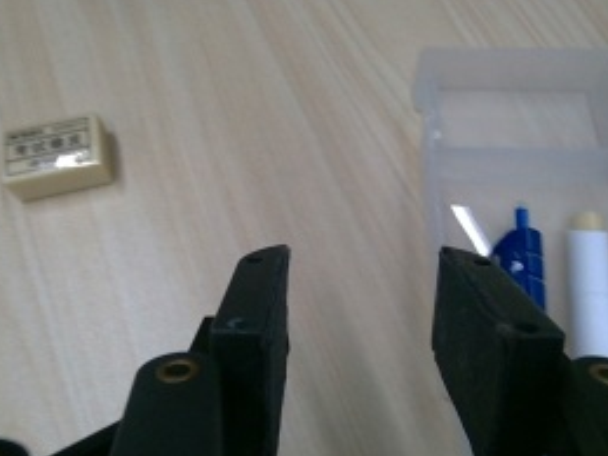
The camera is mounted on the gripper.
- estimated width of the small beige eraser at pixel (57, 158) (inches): 0.9
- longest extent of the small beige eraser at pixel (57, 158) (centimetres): 3.3
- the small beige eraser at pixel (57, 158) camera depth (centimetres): 16.6
